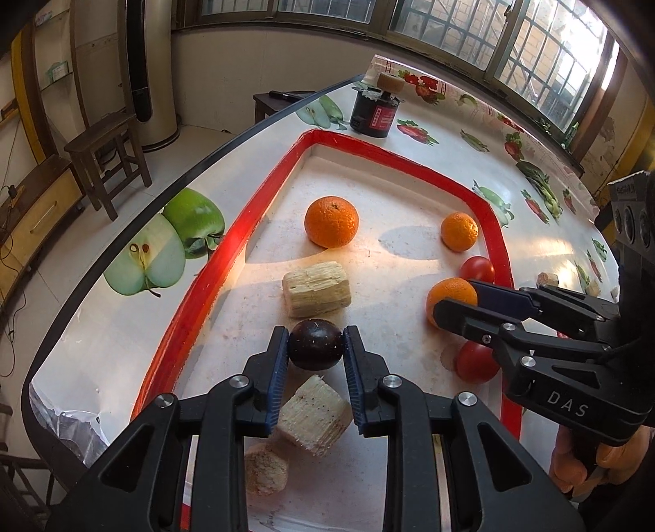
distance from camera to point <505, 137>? Approximately 44.0 cm.
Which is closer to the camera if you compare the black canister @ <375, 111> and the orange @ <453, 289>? The closer one is the orange.
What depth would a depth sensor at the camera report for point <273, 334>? I'd say 11.0 cm.
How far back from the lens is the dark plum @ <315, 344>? Somewhere near 11.1 cm.
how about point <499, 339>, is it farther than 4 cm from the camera Yes.
